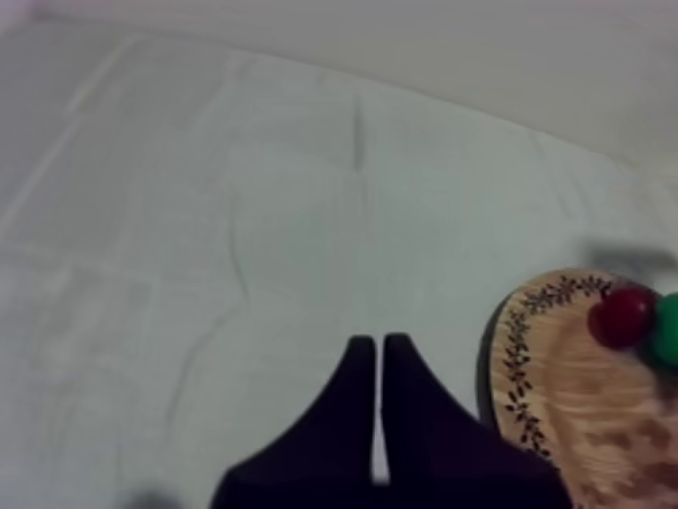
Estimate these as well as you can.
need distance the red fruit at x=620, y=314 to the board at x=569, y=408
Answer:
approx 9.3cm
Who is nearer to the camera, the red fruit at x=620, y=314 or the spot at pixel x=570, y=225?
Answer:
Closer: the red fruit at x=620, y=314
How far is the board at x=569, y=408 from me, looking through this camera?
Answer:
Close to 33.4cm.
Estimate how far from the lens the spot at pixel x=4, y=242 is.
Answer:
Estimated at 34.3cm.
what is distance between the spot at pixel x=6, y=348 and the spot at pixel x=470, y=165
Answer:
About 47.3cm.
